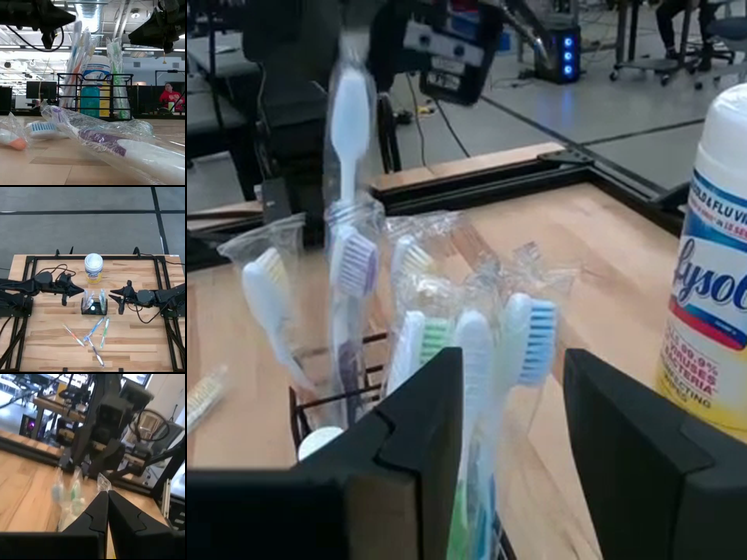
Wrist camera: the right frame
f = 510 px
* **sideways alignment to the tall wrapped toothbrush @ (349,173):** Left by 5.6 cm.
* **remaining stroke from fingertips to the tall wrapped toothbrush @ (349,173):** 10.7 cm.
